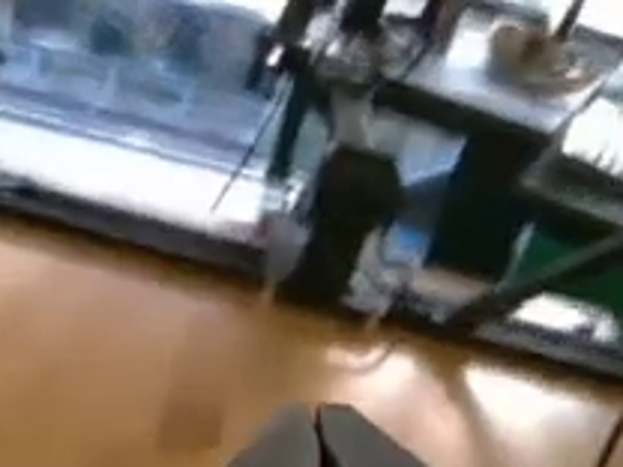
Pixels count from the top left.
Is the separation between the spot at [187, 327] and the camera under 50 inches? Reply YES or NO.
YES

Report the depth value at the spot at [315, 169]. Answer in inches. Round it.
About 37 inches

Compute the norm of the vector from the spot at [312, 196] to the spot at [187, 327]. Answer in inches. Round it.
About 8 inches

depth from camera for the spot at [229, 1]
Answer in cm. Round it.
About 328 centimeters

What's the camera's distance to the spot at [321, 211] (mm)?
About 946 millimeters

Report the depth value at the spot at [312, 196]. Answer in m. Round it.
About 0.94 meters

